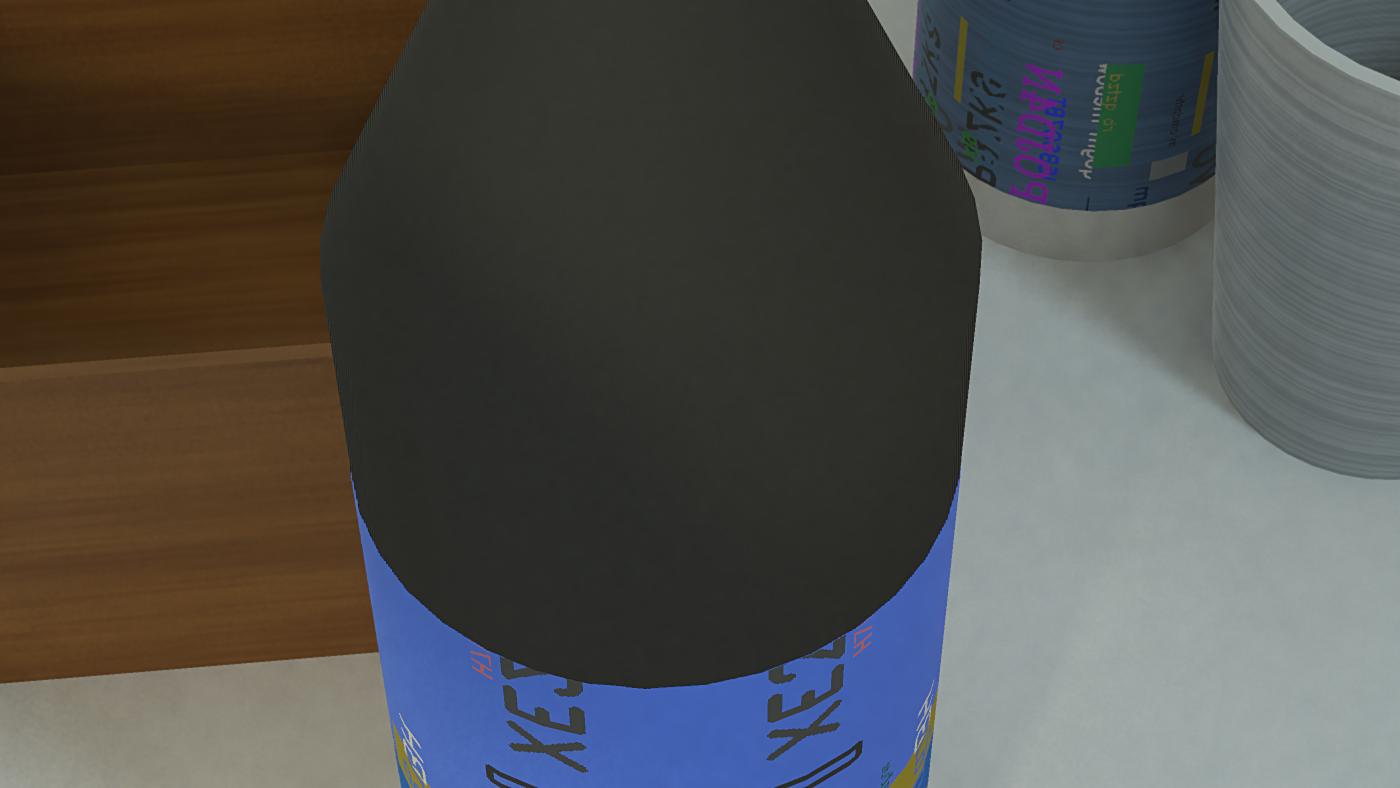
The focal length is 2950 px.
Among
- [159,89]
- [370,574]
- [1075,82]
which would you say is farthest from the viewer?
[159,89]

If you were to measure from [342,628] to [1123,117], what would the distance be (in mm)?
173

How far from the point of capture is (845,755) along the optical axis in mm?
370

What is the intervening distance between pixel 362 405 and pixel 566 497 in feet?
0.10

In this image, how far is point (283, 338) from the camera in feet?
1.87

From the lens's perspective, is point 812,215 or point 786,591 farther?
point 786,591

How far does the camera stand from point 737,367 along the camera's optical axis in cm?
30.9

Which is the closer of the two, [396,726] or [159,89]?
[396,726]

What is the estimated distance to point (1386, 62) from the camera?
1.807ft

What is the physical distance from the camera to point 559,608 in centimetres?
33.3

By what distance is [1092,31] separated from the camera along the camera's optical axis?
53.6 centimetres

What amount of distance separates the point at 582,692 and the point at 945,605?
0.06m

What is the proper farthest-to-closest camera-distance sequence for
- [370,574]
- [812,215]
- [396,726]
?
[396,726] > [370,574] > [812,215]

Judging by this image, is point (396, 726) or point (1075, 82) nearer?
point (396, 726)

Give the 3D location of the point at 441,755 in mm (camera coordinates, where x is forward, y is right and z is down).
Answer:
(377, -33, 46)

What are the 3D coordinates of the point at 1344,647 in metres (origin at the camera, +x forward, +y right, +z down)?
(0.526, 0.115, 0.045)

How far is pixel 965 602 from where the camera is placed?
1.749 feet

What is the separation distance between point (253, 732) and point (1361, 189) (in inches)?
8.29

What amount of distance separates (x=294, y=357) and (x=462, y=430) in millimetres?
150

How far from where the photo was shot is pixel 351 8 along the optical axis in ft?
1.87

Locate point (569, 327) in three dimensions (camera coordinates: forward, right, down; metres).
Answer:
(0.307, -0.014, -0.007)

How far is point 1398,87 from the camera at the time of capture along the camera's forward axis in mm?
460

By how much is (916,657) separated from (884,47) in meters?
0.09
